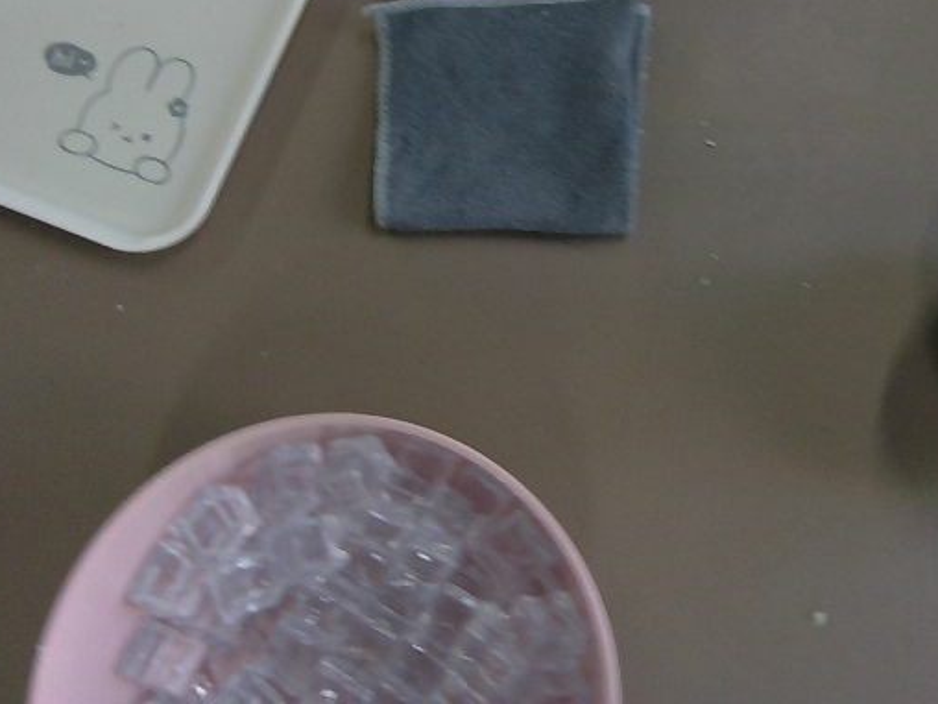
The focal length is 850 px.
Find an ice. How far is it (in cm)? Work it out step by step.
Position in the image: (161, 658)
Edges: (130, 643), (195, 675)
Size in the image = sqrt((195 - 130)**2 + (675 - 643)**2) = 72 px
True size ~ 2.7 cm
Depth = focal length * true size / size in the image = 850 * 2.7 / 72 = 31.9 cm
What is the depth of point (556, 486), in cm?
38.6
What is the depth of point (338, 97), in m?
0.42
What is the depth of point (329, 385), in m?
0.40
